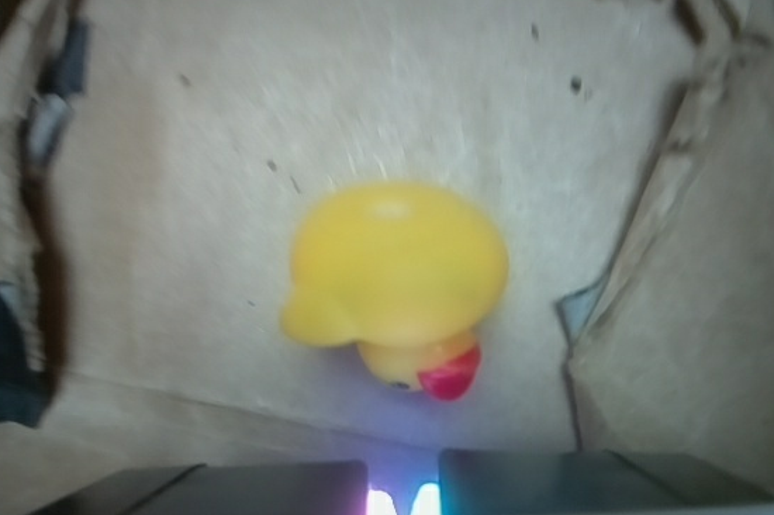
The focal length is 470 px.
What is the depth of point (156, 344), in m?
0.084
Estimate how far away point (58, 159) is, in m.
0.080
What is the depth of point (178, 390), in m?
0.084
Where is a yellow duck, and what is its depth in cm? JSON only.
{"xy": [400, 265], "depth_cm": 6.2}
